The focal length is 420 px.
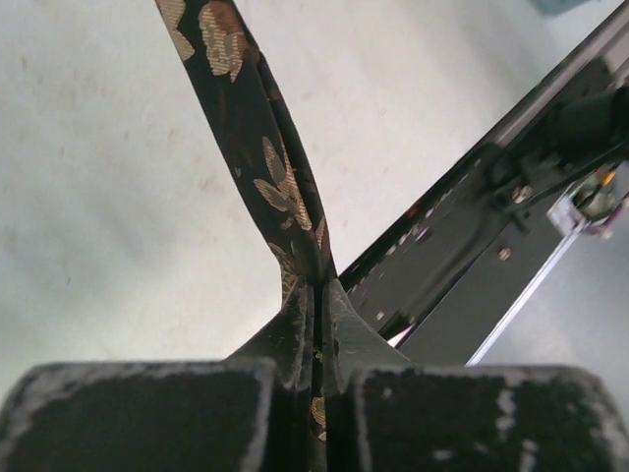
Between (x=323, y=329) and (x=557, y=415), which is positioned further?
(x=323, y=329)

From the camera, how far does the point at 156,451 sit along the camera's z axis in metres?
0.03

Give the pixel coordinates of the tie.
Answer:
(247, 108)

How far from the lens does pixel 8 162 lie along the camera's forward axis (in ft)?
0.77

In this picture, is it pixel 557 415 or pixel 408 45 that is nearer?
pixel 557 415

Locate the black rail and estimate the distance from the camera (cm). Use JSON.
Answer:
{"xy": [497, 226], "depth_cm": 36.2}

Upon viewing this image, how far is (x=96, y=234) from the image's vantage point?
25.0 centimetres

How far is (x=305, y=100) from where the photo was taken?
30.1cm

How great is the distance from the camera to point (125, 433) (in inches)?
1.25

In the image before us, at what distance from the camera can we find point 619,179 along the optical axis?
16.68 inches

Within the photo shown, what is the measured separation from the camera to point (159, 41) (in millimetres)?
265

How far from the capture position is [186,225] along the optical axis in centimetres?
26.9

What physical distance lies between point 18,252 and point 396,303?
0.809 ft

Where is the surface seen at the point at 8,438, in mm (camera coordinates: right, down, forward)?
(-23, 15, 32)

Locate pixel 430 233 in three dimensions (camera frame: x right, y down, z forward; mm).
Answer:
(94, -2, 337)

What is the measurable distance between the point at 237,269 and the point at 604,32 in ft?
1.48

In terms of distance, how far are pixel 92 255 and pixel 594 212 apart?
1.435ft

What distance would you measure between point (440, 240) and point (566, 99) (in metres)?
0.19

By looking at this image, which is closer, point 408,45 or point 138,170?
point 138,170
